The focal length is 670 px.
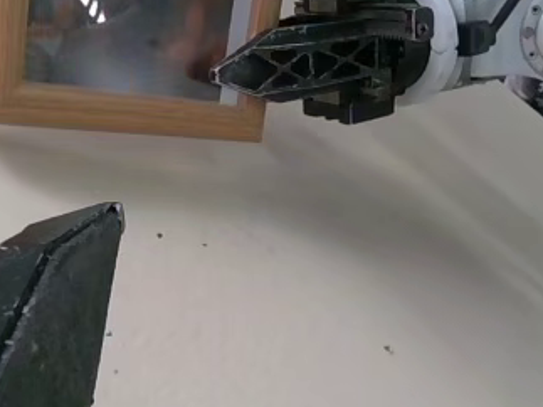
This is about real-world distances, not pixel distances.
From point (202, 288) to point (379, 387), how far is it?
3.10 inches

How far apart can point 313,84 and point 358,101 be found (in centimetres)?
2.8

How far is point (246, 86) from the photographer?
30.4 cm

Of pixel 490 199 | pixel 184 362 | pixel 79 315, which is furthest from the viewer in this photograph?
pixel 490 199

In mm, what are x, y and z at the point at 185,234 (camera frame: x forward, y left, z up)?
(261, 33, -12)

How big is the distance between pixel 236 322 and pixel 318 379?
3.7cm

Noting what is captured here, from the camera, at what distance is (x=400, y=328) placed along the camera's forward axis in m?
0.291

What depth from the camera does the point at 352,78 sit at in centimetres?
30.4

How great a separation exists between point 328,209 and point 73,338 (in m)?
0.252

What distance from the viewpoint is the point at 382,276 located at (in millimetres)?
312

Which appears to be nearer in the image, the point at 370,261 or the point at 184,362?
the point at 184,362

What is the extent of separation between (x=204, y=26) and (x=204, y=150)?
0.192 ft

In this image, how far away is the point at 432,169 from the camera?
0.430m

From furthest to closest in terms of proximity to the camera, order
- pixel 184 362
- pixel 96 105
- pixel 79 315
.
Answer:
pixel 96 105 → pixel 184 362 → pixel 79 315

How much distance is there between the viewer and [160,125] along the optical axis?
0.985ft

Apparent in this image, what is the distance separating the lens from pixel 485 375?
296mm

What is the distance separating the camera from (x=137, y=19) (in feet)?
0.950

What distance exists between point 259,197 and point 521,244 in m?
0.202

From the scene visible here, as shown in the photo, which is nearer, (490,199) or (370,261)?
(370,261)

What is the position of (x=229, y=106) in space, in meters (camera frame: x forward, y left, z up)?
(0.322, 0.020, 0.047)

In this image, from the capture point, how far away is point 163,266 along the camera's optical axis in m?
0.243

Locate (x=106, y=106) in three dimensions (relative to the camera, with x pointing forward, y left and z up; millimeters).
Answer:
(281, 69, 41)
